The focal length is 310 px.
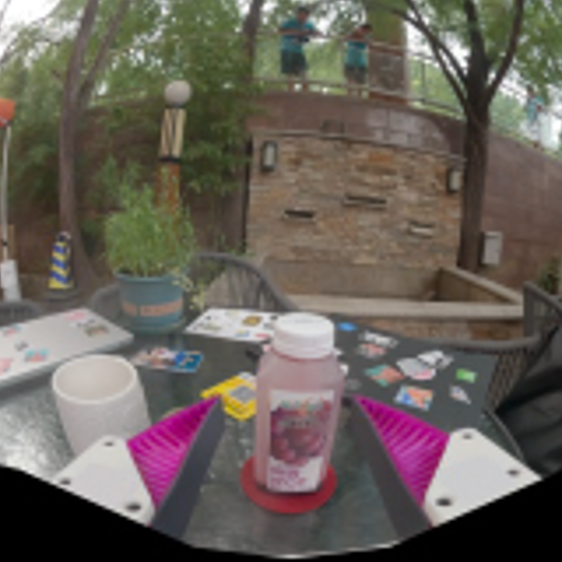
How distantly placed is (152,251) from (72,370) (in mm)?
332

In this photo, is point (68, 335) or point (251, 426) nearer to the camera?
point (251, 426)

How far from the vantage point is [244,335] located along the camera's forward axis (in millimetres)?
598

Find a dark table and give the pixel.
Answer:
(440, 423)

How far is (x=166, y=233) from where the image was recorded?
21.65 inches

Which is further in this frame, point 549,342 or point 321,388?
point 549,342

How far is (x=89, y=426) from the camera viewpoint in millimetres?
200

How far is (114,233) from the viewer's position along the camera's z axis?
20.92 inches

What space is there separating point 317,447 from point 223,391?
8.98 inches

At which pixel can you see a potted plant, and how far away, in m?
(145, 244), 0.532 m

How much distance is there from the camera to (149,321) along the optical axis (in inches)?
21.85

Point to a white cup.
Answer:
(100, 402)

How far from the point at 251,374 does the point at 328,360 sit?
28.8 cm

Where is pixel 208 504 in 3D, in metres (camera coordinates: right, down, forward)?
(-0.067, 0.200, 0.215)

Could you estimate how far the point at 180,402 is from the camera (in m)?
0.37

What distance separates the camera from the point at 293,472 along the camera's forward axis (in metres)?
0.21

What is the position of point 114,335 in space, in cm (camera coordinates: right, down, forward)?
(-30.0, 9.7, 48.7)

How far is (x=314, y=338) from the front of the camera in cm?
18.5

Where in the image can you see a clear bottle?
(300, 405)

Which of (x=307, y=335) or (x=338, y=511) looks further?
(x=338, y=511)

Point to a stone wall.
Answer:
(356,205)

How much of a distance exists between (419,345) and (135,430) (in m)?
0.46
